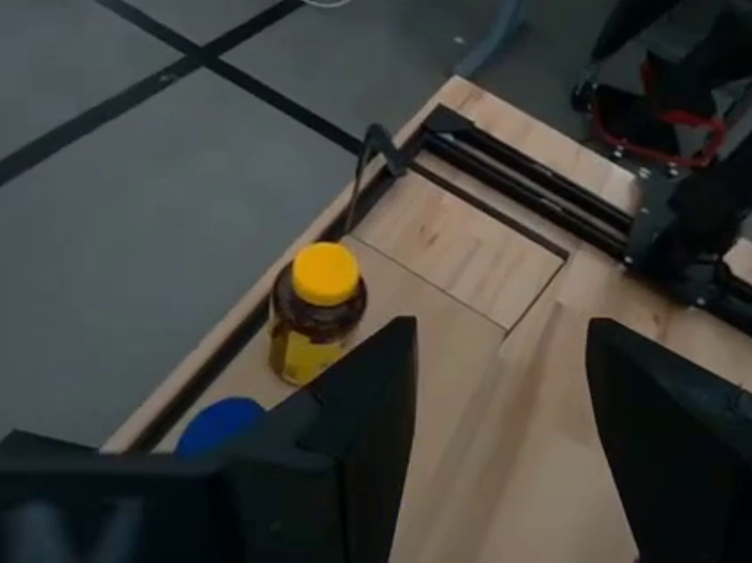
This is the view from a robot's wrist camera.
1. Along the direction of approach, how far does the blue cap lie ahead of the tips?
(a) 22cm (b) 11cm
(a)
2. To aim the TCP right at the blue cap, is that up or down in the image?
(a) down (b) up
(a)
3. In this picture, the blue cap is left of the gripper or right?
(a) left (b) right
(a)
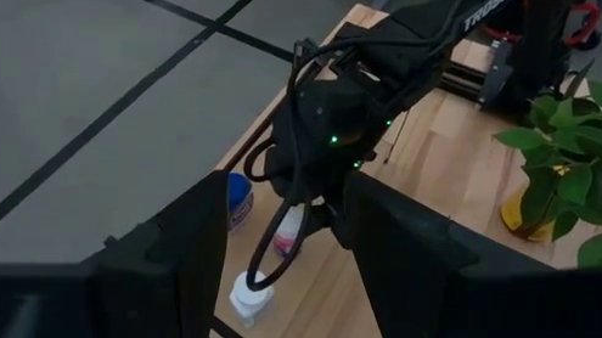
4. Along the direction of approach, how far does the blue bottle located at (238, 185) lie ahead of the tips?
(a) 72cm (b) 36cm
(b)
5. To aim the TCP right at the white bottle located at (247, 300), is that up or down in the image?
(a) up (b) down
(b)
6. In this picture, the white bottle located at (247, 300) is left of the gripper or right?
(a) right (b) left
(b)
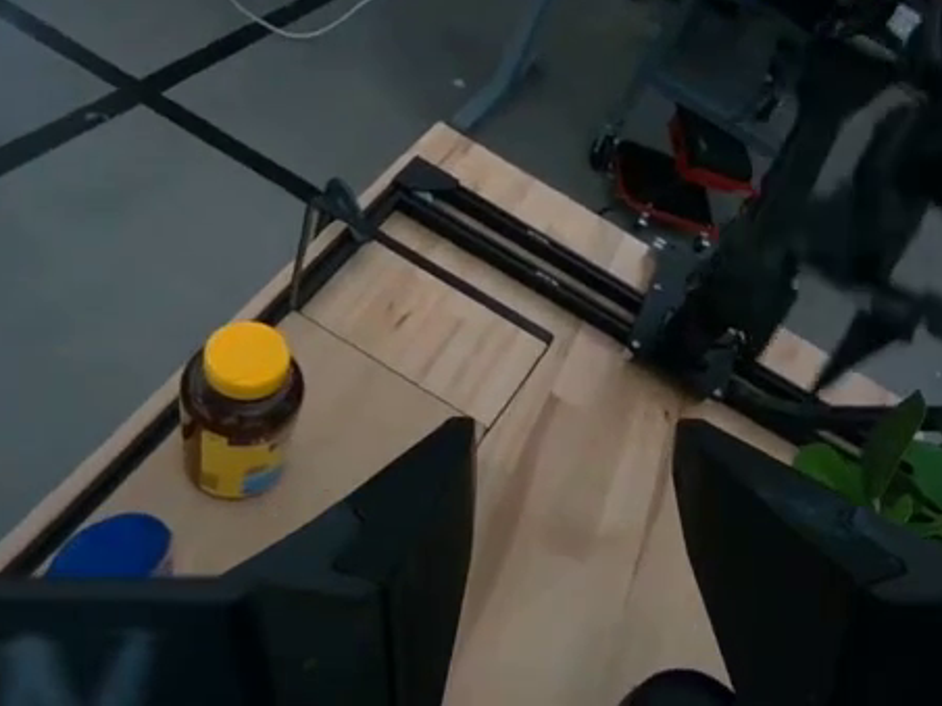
7. Along the direction of approach, how far does the blue cap lie ahead of the tips?
(a) 27cm (b) 19cm (c) 53cm (d) 37cm
(b)
8. To aim the TCP right at the blue cap, is that up or down in the image?
(a) up (b) down
(b)
9. In this picture, the blue cap is left of the gripper or right?
(a) left (b) right
(a)
